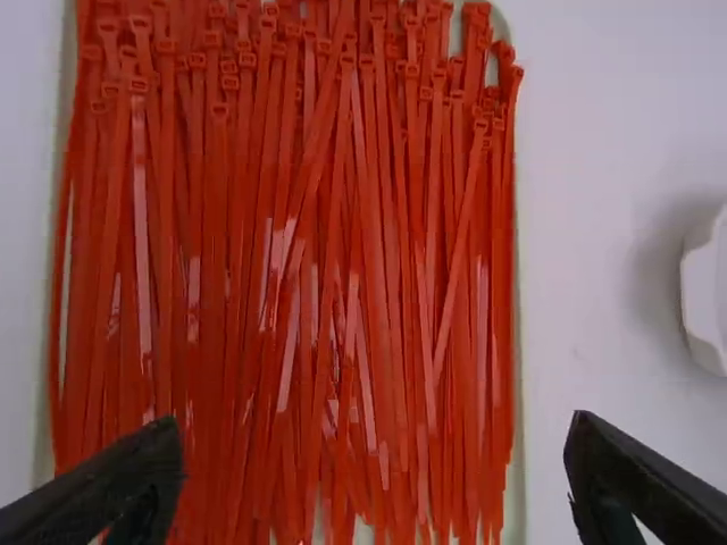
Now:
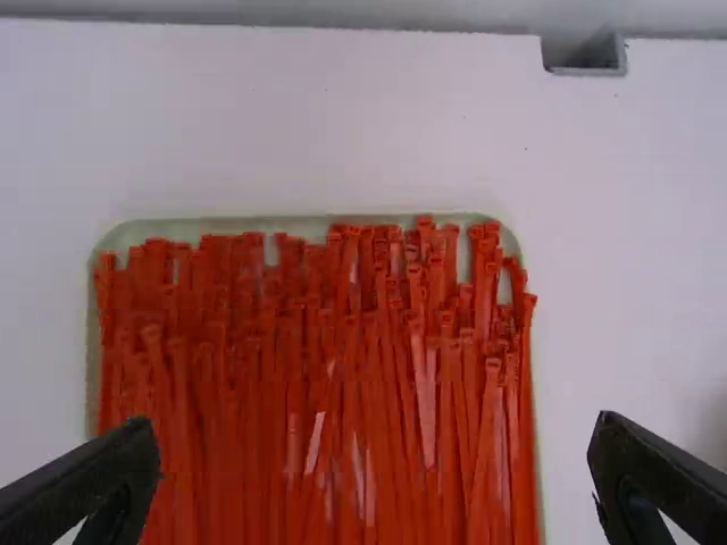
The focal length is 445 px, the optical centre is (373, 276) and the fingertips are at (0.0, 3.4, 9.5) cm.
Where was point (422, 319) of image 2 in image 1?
[416, 71]
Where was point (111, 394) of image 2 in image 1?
[88, 99]
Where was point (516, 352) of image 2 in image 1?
[501, 119]
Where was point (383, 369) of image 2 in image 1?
[376, 112]
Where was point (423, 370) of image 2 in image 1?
[415, 120]
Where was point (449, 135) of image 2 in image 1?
out of view
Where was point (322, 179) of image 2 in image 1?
out of view
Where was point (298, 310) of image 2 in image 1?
[296, 39]
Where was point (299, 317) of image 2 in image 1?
[296, 47]
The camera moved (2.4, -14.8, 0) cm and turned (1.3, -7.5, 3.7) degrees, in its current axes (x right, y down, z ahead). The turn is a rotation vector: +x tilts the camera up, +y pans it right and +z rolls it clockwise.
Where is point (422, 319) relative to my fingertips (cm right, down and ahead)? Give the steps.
Match in image 1: (416, 71)
Lens distortion: small
Corrected for the turn = (416, 71) rotated by (-1.3, 7.5, -3.7) degrees = (462, 75)
Shift in y = 75 − 319 = -244 px
Pixels from centre = 75 − 276 = -201 px
Depth = (focal length × move down − pixels from centre × move ahead) ÷ shift = (445 × (-14.8) − (-201) × 0) ÷ (-244) = (-6586 − 0) ÷ (-244) = -6586 ÷ (-244) = 27.0 cm
Right of the camera = (x − centre x) × depth ÷ focal length = (422 − 373) × 27.0 ÷ 445 = 3.0 cm
Down from the camera = (y − centre y) × depth ÷ focal length = (319 − 276) × 27.0 ÷ 445 = 2.6 cm
From the fingertips = (right, down, depth) − fingertips = (3.0, 2.6, 27.0) − (0.0, 3.4, 9.5) = (3.0, -0.8, 17.5) cm
If I closed now, would that point be between the fingertips? no
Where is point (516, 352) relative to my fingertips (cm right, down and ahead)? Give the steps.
Match in image 1: (501, 119)
Lens distortion: small
Corrected for the turn = (501, 119) rotated by (-1.3, 7.5, -3.7) degrees = (555, 113)
Shift in y = 113 − 352 = -239 px
Pixels from centre = 113 − 276 = -163 px
Depth = (focal length × move down − pixels from centre × move ahead) ÷ shift = (445 × (-14.8) − (-163) × 0) ÷ (-239) = (-6586 − 0) ÷ (-239) = -6586 ÷ (-239) = 27.6 cm
Right of the camera = (x − centre x) × depth ÷ focal length = (516 − 373) × 27.6 ÷ 445 = 8.9 cm
Down from the camera = (y − centre y) × depth ÷ focal length = (352 − 276) × 27.6 ÷ 445 = 4.7 cm
From the fingertips = (right, down, depth) − fingertips = (8.9, 4.7, 27.6) − (0.0, 3.4, 9.5) = (8.9, 1.3, 18.1) cm
If I closed now, would that point be between the fingertips? no
